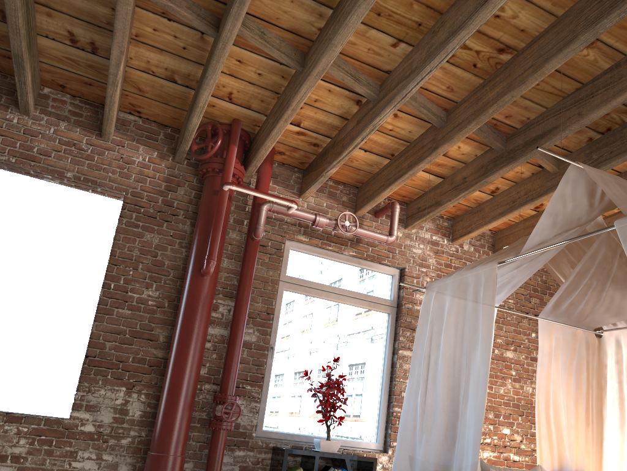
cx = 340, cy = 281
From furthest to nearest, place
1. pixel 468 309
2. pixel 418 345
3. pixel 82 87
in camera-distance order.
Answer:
pixel 82 87, pixel 418 345, pixel 468 309

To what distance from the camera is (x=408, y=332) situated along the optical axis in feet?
17.5

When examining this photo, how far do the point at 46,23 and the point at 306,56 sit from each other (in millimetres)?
1761

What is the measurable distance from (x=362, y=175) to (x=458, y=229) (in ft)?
4.17

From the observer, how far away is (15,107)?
4.18 meters

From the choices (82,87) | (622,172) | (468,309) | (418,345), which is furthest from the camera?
(622,172)

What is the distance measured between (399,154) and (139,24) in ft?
7.37

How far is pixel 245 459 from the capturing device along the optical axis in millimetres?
4422

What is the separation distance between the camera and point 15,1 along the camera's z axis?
3099 mm

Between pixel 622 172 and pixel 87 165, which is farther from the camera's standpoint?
pixel 622 172

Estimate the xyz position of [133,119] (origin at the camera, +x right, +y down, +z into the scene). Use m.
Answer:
(-1.76, -1.37, 4.56)

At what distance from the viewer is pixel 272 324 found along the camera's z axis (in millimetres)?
4741

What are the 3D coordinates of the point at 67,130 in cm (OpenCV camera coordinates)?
(-219, -121, 432)

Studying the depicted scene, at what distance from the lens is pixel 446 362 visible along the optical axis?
135 inches

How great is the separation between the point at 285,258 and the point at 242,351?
3.16ft

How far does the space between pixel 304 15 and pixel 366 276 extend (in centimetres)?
261

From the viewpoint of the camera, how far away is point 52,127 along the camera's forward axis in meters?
4.28

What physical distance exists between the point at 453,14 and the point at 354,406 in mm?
3348

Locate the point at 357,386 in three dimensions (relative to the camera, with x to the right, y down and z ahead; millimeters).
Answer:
(163, 981, 5084)

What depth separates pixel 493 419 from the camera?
5576mm

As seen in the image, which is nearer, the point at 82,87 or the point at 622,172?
the point at 82,87

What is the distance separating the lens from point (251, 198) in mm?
4888

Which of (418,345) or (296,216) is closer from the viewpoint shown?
(418,345)
